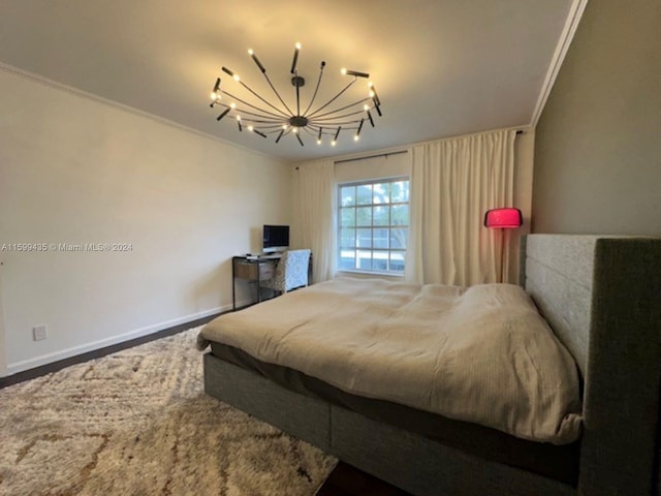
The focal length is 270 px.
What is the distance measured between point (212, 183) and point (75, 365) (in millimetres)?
2409

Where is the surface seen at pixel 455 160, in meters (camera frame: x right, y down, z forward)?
(1.67, -1.16, 3.64)

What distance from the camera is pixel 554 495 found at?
3.09 feet

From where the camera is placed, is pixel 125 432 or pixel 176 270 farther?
pixel 176 270

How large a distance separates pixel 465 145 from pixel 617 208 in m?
2.73

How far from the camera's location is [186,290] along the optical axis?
11.5 feet

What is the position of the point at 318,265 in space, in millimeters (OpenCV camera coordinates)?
(-207, 298, 4773)

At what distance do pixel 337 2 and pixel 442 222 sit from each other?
287 cm

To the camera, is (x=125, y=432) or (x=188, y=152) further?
(x=188, y=152)

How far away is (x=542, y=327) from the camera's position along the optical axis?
131cm

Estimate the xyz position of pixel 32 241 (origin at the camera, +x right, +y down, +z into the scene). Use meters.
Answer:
(-2.53, -0.06, 2.32)

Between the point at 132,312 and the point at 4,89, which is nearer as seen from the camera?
the point at 4,89

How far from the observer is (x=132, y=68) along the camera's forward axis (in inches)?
86.0

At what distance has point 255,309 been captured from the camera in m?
2.00

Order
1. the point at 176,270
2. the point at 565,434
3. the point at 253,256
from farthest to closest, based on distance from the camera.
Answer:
the point at 253,256
the point at 176,270
the point at 565,434

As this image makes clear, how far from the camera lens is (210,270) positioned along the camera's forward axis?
12.5 ft

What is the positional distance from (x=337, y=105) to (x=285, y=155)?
1965 millimetres

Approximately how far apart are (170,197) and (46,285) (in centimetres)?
140

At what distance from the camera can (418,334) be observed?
1.51 metres

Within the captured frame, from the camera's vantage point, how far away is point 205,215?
3672mm

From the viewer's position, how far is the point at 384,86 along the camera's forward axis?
241 centimetres

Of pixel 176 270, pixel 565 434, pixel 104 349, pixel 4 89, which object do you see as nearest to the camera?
pixel 565 434

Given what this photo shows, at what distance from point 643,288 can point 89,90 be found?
3862mm
